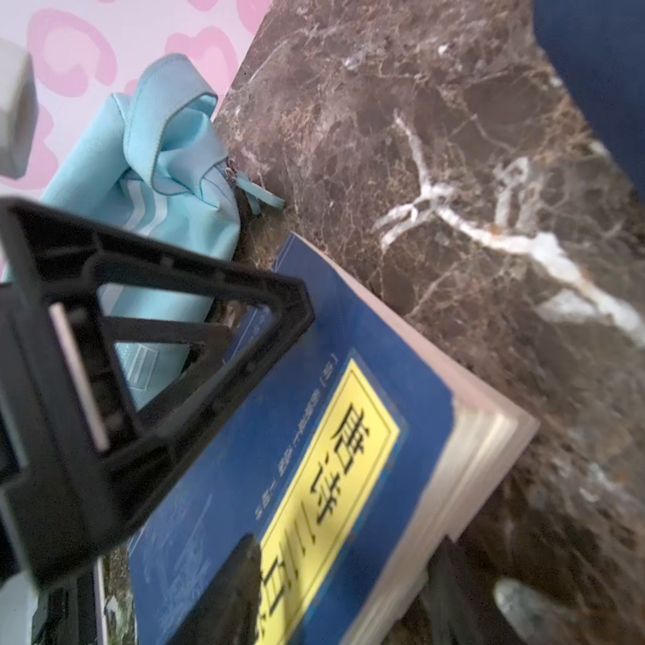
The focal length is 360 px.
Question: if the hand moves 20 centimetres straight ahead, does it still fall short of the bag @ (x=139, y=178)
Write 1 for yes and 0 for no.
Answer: 0

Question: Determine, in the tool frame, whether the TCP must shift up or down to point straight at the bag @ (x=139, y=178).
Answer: Up.

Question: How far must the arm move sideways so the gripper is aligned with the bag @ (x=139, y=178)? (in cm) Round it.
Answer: 10 centimetres left.

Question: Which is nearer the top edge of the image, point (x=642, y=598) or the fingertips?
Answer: The fingertips.

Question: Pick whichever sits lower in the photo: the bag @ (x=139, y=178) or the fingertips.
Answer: The fingertips.

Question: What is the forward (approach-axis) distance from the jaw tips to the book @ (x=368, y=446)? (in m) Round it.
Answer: Approximately 0.01 metres.

